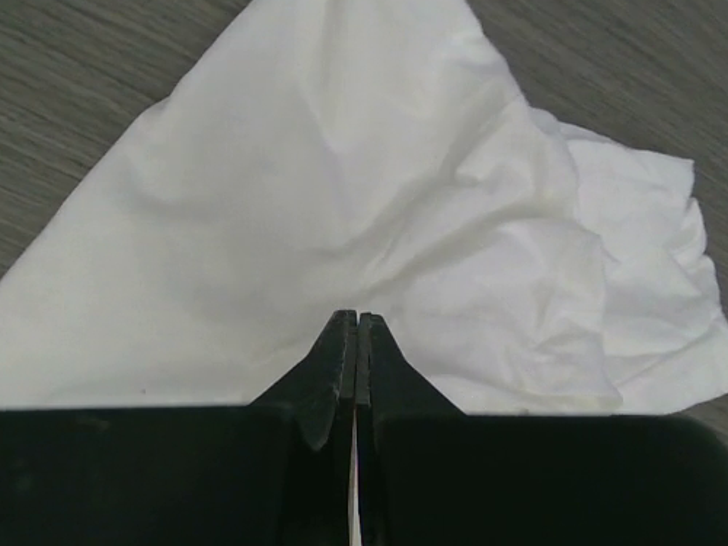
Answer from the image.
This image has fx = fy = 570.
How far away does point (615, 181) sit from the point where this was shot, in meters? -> Roughly 0.231 m.
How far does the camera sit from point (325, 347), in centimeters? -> The camera is 11.4 cm from point (325, 347).
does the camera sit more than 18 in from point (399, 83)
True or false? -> False
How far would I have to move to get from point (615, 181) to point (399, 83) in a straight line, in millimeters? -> I get 98 mm.
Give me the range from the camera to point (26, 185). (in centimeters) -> It's roughly 18.5 cm from the lens.
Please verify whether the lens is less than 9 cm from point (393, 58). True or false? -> False
